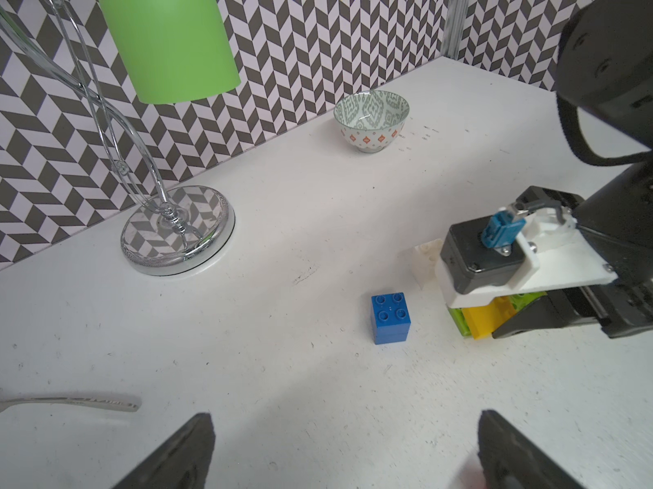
Input: I need to know which of point (49, 290) and point (143, 81) is farther from the camera.
Output: Point (49, 290).
Input: Point (44, 41) is how far from the camera?
Output: About 0.312 m.
Input: Report the depth value at point (496, 125).
Output: About 0.475 m.
Input: What's the range from the camera to point (269, 374)?
Output: About 0.253 m.
Input: Relative to the camera, is point (360, 447) farther off than point (98, 346)? Reply YES or NO.
Output: NO.
Input: Report the point-to-point distance between point (360, 447) and point (49, 290).
Output: About 0.401 m.
Input: Between point (496, 125) and point (269, 374), how far is it?
Output: About 0.509 m.
